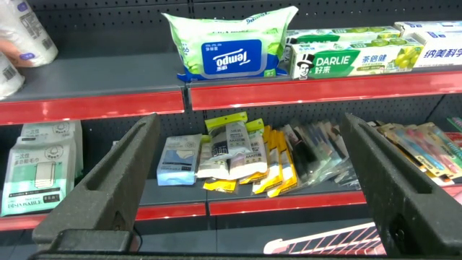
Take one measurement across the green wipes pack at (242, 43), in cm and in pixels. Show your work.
Real span ≈ 17.0 cm
Edge pixels: (176, 47), (285, 41)
Apparent span = √((285 - 176)² + (47 - 41)²) = 109 px
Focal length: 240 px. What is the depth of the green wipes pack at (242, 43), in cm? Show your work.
Depth = focal length × real span / apparent span = 240 × 17.0 / 109 = 37.4 cm
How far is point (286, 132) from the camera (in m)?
0.879
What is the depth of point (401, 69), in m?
0.427
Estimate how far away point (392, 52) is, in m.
0.401
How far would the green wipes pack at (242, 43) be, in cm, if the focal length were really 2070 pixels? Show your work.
Depth = focal length × real span / apparent span = 2070 × 17.0 / 109 = 322.8 cm
